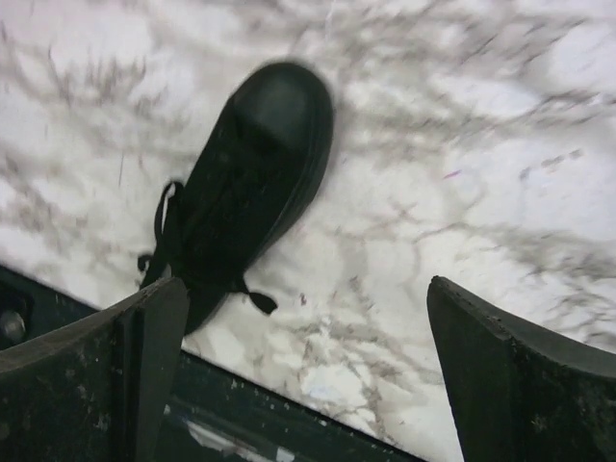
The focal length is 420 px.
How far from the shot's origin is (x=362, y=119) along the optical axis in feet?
1.04

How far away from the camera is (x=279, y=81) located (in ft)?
0.92

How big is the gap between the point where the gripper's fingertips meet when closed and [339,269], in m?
0.19

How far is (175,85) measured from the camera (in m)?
0.35

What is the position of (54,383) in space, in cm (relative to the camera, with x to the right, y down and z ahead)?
(-4.7, 2.8, 7.8)

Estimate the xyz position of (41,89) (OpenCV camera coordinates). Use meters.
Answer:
(-0.239, -0.127, 0.379)

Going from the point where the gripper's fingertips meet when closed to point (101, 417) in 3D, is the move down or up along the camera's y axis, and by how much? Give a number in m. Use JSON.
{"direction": "down", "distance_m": 0.022}

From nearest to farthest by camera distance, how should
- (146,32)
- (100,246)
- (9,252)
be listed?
(146,32)
(100,246)
(9,252)

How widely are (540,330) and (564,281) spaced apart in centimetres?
25.2

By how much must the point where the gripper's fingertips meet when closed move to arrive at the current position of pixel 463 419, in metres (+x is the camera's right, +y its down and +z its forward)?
(0.043, 0.032, -0.037)

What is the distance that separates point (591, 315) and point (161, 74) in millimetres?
386

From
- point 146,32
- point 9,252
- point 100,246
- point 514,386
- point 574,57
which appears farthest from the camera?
point 9,252

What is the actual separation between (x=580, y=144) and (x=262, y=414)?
0.34m

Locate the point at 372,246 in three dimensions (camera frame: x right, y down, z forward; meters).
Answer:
(0.051, 0.013, 0.331)

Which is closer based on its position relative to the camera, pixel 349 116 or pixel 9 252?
pixel 349 116

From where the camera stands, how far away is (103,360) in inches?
3.73

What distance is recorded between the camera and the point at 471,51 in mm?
290

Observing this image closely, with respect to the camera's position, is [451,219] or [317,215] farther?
[317,215]

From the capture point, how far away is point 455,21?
289mm

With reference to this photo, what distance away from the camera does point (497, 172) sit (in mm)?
299

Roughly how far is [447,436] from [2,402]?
354 mm

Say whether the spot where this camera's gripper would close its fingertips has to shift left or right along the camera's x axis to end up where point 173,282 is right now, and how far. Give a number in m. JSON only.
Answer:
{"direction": "left", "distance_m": 0.044}

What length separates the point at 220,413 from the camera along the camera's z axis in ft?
1.30

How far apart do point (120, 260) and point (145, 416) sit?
305 mm

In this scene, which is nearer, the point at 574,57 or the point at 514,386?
the point at 514,386

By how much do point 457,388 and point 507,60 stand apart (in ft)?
0.83

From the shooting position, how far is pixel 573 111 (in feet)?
0.92
